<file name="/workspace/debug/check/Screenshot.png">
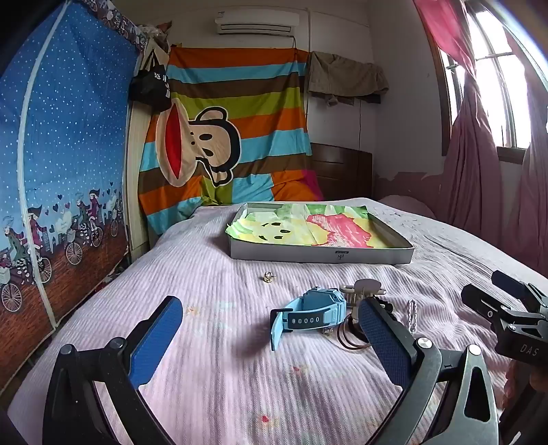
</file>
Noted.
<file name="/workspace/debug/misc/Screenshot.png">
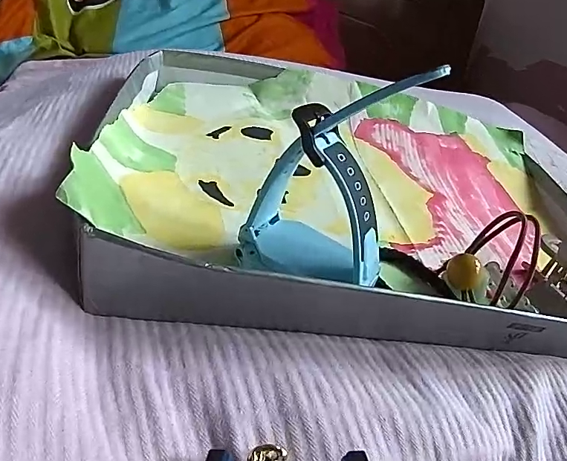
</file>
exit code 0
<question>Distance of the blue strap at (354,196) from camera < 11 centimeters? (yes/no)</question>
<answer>no</answer>
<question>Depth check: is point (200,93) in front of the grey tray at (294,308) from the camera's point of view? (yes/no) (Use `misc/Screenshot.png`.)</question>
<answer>no</answer>
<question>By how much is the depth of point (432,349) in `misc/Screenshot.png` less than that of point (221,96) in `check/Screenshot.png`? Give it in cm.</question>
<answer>124.0</answer>
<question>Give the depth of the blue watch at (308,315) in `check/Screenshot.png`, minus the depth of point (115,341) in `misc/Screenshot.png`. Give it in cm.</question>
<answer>5.4</answer>
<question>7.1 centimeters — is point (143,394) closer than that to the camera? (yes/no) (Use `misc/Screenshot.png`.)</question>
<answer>no</answer>
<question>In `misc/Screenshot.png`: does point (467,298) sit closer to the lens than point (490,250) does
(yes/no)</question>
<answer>yes</answer>
